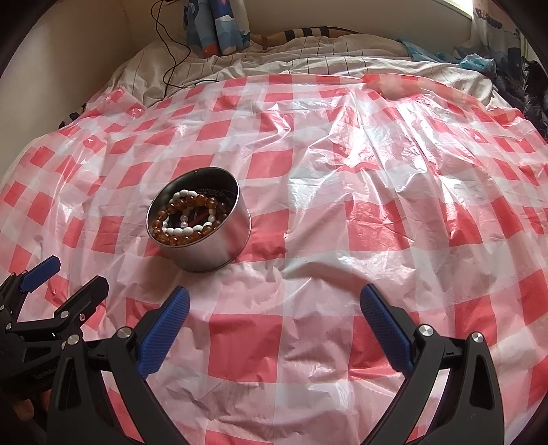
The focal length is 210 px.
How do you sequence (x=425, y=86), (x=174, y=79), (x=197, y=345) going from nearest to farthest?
1. (x=197, y=345)
2. (x=425, y=86)
3. (x=174, y=79)

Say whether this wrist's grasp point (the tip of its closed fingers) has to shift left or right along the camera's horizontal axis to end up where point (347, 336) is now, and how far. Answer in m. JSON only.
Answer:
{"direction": "right", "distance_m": 0.053}

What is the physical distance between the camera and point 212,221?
0.654ft

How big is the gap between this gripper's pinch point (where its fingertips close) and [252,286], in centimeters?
4.4

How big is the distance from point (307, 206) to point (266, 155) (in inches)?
4.28

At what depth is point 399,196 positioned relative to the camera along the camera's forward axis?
0.603 ft

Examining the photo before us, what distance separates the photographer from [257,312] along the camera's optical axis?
14.7cm

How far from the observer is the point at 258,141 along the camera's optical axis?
11.42 inches

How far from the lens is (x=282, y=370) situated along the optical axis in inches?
5.00

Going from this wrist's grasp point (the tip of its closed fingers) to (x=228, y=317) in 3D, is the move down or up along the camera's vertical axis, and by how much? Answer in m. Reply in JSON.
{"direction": "down", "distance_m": 0.031}

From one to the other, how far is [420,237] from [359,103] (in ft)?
0.945

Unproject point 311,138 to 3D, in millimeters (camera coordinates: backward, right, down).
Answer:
(-269, 50, -126)

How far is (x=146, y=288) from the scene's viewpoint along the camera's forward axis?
181mm

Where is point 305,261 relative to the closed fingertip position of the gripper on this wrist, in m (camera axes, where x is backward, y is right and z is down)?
(-0.041, 0.024, -0.010)

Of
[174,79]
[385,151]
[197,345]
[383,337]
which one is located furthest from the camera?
[174,79]

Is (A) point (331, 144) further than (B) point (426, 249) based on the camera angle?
Yes

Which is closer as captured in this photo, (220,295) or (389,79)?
(220,295)

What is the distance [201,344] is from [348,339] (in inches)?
4.57

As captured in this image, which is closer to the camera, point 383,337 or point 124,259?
point 383,337

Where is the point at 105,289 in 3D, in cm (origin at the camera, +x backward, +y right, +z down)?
(-11.4, -12.6, 4.4)

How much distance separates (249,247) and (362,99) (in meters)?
0.357

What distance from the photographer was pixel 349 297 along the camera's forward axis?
0.146 m

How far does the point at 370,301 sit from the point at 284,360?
0.078 metres

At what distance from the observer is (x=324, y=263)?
162 millimetres

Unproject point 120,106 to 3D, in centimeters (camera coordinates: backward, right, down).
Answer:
(-41.6, -45.8, -36.7)

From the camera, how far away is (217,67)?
54.5 cm

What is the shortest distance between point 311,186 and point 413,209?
0.110 metres
